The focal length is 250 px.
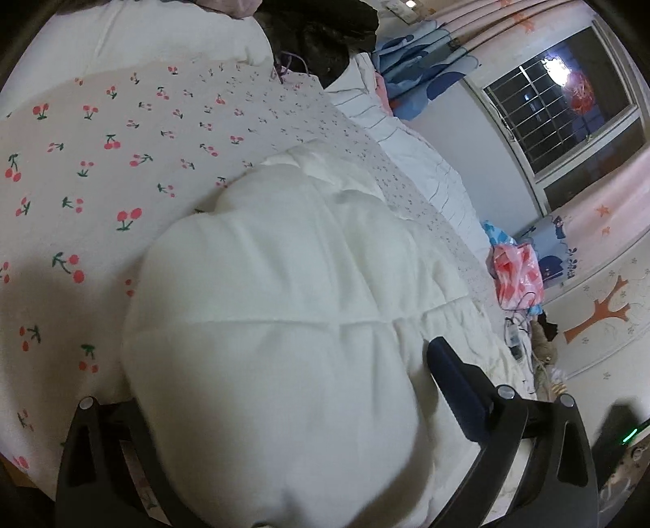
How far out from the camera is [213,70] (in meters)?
0.207

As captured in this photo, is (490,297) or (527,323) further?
(527,323)

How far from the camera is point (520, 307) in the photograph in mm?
776

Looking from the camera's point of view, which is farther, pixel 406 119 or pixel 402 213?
pixel 406 119

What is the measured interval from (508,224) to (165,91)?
1.415m

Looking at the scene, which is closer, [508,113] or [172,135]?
[172,135]

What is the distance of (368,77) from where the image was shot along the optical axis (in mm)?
627

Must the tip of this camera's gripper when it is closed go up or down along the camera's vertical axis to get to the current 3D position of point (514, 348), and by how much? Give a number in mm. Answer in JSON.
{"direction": "down", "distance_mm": 236}

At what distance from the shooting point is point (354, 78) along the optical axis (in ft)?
1.879

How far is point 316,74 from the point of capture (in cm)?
44.8

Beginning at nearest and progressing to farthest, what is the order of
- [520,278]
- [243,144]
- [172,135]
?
[172,135] < [243,144] < [520,278]

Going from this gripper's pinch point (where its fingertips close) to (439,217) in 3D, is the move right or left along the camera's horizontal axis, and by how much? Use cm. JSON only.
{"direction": "right", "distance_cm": 30.4}

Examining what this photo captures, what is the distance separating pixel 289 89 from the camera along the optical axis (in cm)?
37.1

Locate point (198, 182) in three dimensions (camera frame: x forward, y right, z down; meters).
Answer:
(0.154, -0.090, -0.063)

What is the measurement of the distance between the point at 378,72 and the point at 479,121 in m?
0.477

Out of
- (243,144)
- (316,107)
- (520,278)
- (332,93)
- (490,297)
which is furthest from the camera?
(520,278)

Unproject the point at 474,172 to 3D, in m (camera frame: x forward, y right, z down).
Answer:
(0.930, 0.676, -0.450)

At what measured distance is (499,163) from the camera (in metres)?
0.869

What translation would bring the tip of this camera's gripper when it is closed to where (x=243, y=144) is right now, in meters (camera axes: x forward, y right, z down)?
(0.079, -0.078, -0.156)

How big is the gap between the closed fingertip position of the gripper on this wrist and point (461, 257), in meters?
0.563

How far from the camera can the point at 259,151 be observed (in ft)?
0.734

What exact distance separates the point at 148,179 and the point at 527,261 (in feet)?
4.021

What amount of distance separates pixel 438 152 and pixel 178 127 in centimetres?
105.8

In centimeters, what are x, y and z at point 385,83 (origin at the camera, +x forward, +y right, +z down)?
(74.0, 22.9, -71.5)

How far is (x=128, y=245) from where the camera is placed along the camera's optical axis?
0.101 m

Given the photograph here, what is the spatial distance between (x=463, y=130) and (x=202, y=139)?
1.070 metres

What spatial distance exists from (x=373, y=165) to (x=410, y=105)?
553 millimetres
